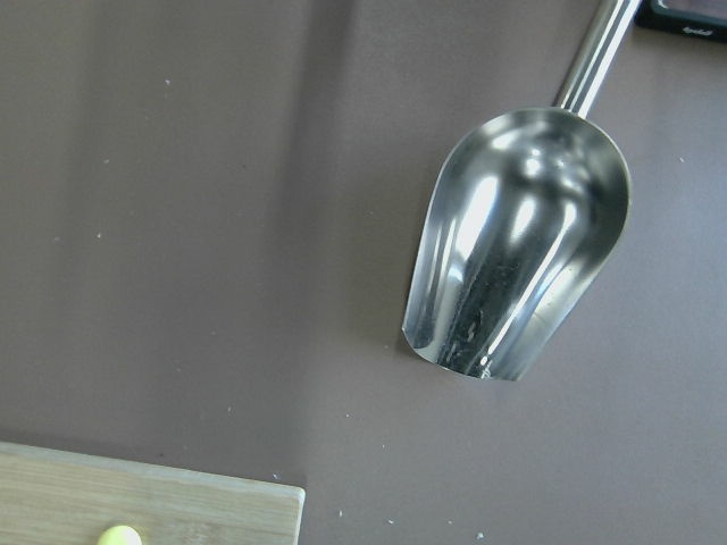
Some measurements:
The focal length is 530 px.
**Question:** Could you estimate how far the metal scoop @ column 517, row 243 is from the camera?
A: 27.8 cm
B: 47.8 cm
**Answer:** A

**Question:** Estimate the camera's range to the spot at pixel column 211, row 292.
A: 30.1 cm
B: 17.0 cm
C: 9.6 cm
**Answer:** A

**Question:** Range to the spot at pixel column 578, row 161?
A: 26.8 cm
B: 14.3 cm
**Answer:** A

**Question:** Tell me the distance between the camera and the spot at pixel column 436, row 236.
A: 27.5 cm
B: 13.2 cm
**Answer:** A

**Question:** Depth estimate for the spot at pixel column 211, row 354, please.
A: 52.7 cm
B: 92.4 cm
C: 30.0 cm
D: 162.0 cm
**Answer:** C

